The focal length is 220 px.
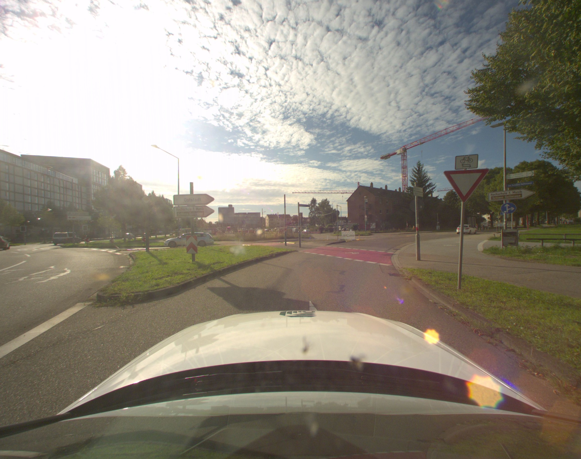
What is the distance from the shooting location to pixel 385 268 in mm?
8254

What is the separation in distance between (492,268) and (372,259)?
4349 mm

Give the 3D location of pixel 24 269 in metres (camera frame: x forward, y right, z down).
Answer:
(9.13, -11.35, 1.73)

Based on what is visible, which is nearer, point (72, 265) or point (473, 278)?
point (473, 278)

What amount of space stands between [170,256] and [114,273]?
3467mm

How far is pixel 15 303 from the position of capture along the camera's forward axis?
4764 millimetres

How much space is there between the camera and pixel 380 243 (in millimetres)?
19877

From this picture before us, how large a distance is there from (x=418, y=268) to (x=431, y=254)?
4968 millimetres

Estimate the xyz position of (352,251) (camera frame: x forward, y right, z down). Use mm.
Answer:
(13613, 3628, 1462)

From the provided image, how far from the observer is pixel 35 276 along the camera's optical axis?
25.3 feet

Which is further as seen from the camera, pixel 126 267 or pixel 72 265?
pixel 72 265

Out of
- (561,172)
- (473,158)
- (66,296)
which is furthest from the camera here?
(561,172)

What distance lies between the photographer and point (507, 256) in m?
9.90

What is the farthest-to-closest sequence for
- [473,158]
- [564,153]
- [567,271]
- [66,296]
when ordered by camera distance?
[564,153]
[567,271]
[66,296]
[473,158]

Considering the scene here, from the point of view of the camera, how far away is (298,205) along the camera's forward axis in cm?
1754

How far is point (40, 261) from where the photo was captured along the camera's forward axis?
1162cm

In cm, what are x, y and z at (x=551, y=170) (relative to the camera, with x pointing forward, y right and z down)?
(1001, 1183, -260)

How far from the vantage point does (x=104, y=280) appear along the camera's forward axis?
7.03 metres

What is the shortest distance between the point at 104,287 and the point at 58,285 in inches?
67.3

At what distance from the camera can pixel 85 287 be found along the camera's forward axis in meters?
6.13

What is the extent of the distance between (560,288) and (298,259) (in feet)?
27.4

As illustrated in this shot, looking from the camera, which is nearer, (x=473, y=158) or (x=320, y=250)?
(x=473, y=158)

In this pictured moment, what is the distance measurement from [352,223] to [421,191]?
55351 mm
